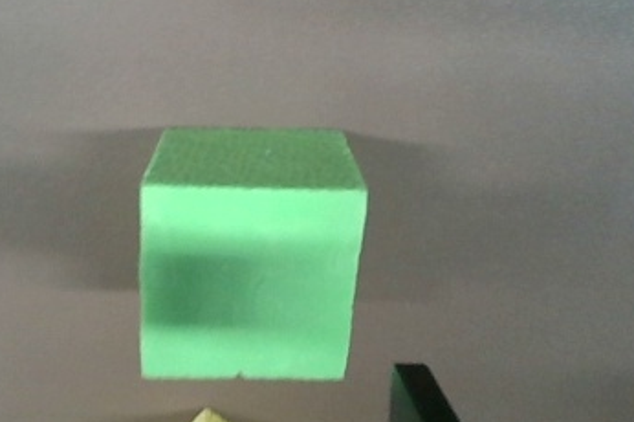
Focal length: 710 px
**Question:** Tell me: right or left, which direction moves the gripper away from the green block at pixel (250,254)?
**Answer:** left

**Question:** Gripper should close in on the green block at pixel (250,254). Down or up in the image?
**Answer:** up

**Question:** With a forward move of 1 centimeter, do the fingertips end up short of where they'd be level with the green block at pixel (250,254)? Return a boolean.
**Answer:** true

